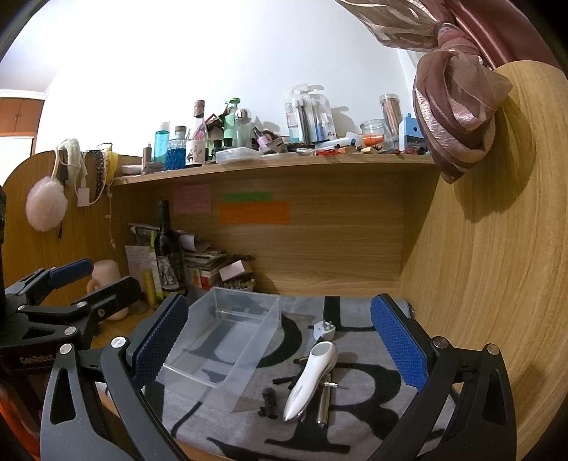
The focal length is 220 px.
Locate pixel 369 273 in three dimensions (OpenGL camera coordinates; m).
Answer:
(0.253, -0.109, -0.572)

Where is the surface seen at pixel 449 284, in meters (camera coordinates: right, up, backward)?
(0.281, -0.083, -0.273)

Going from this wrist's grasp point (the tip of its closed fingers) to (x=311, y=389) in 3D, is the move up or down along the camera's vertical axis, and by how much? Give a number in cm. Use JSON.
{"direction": "down", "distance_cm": 17.5}

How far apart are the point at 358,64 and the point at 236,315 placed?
777 millimetres

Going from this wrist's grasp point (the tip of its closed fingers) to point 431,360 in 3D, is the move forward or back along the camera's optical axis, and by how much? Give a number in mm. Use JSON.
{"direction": "back", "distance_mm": 75}

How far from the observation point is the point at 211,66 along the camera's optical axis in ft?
1.877

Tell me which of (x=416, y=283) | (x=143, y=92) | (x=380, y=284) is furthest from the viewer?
(x=143, y=92)

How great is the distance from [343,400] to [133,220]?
0.700m

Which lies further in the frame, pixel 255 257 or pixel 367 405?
pixel 255 257

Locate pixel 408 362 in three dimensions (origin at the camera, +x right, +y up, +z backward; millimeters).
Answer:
(50, -50, -64)

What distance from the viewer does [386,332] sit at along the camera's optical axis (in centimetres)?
8.6

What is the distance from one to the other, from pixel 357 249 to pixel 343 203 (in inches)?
5.16

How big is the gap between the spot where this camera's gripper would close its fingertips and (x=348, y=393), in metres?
0.256

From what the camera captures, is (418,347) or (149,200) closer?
(418,347)

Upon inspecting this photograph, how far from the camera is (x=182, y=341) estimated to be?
355 millimetres

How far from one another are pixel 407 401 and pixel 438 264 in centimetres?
24.6

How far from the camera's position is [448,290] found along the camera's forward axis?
277mm

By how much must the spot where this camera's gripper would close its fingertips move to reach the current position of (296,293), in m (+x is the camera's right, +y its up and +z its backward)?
(0.050, -0.136, -0.499)

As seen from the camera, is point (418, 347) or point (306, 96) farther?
point (306, 96)

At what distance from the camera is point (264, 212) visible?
608 mm

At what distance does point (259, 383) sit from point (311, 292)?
35.9 cm

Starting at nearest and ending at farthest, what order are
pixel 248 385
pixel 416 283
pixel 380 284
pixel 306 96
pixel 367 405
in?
pixel 367 405
pixel 248 385
pixel 416 283
pixel 306 96
pixel 380 284

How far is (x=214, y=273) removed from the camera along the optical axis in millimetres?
577

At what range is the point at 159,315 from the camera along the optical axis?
0.080 m

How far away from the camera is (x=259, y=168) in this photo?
37.4 cm

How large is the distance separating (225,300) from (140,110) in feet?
2.711

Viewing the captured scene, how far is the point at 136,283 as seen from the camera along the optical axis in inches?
4.82
